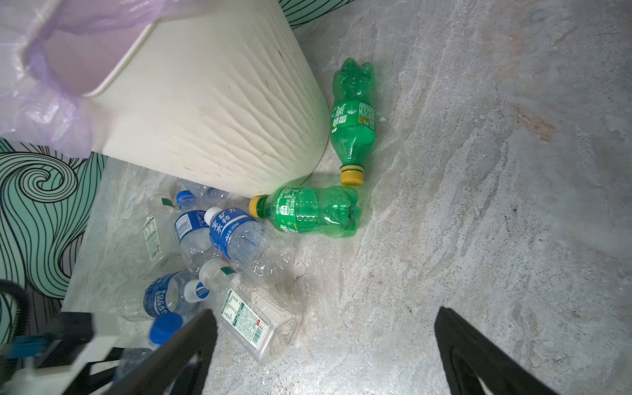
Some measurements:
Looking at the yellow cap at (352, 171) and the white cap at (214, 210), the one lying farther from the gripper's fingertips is the white cap.
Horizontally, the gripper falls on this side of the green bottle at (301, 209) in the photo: right
